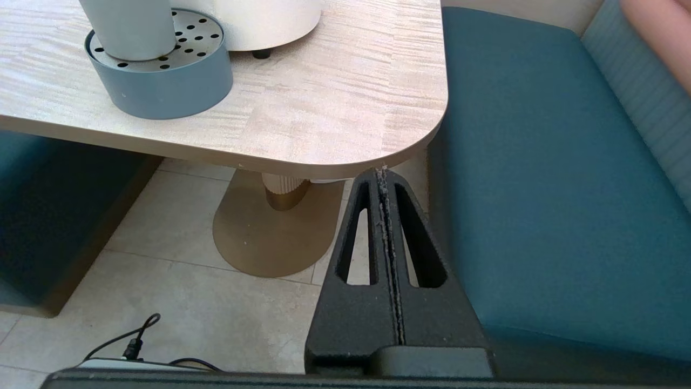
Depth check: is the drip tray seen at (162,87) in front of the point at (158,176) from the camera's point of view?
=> Yes.
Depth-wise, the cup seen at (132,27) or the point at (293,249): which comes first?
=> The cup seen at (132,27) is closest.
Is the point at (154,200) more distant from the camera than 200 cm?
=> No.
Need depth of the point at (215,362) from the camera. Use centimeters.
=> That's 84.5 cm.
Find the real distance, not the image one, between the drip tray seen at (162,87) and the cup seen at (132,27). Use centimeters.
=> They're about 5.0 cm apart.
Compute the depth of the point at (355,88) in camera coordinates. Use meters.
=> 0.384 m or so.
